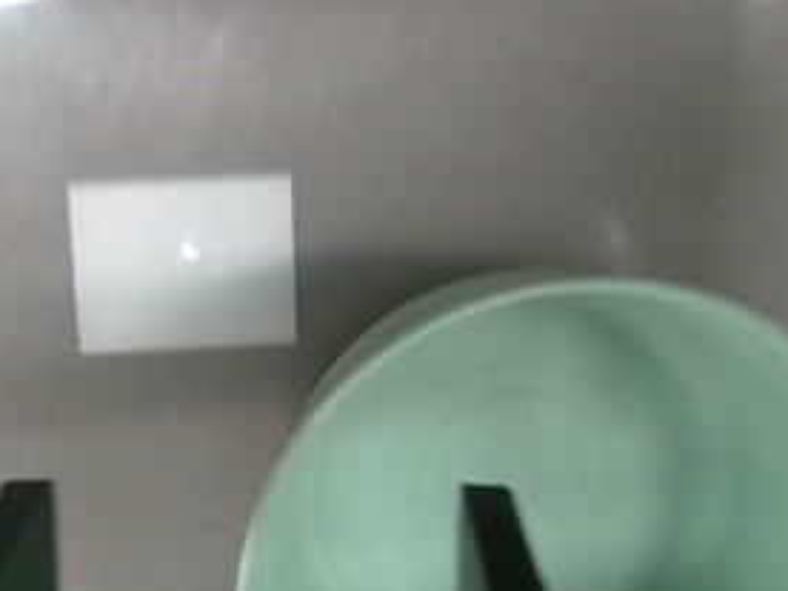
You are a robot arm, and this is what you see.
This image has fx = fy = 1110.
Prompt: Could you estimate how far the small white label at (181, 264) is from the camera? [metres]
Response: roughly 0.231 metres

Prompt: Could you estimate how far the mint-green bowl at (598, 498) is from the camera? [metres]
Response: roughly 0.247 metres

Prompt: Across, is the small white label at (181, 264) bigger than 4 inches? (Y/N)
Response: N

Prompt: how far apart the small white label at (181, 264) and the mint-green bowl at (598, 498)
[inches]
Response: roughly 4.2 inches

